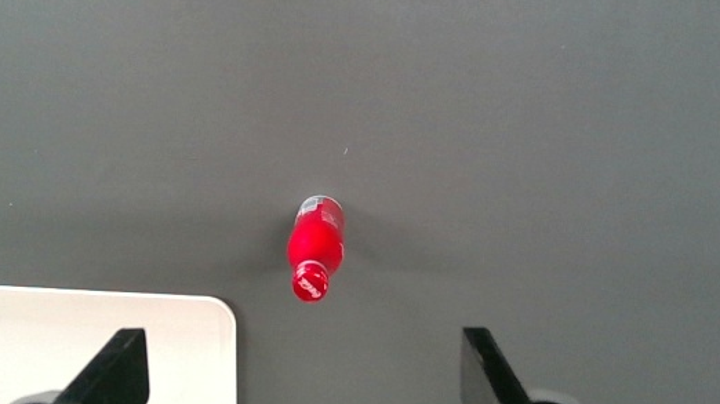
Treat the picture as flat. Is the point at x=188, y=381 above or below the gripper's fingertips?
Below

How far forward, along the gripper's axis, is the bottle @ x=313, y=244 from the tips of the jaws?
About 0.301 meters

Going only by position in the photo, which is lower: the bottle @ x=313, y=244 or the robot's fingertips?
The robot's fingertips

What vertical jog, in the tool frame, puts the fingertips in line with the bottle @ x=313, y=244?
Down by 0.063 meters

